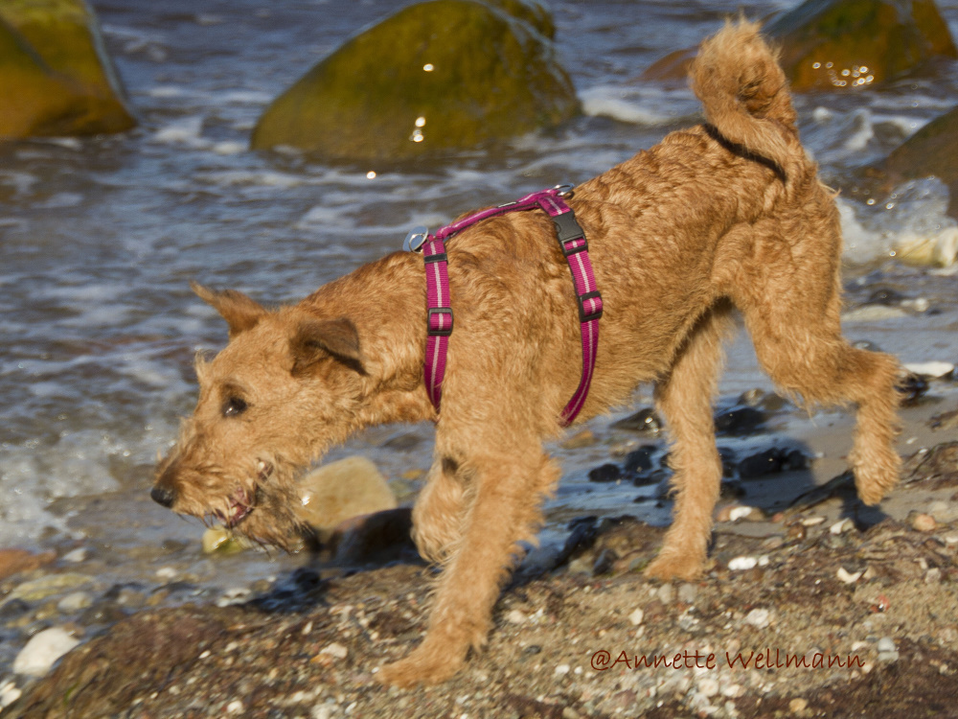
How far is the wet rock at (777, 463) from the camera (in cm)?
1006.2
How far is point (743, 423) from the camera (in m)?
11.273
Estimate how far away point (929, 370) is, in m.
10.867
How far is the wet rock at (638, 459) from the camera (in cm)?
1078.1
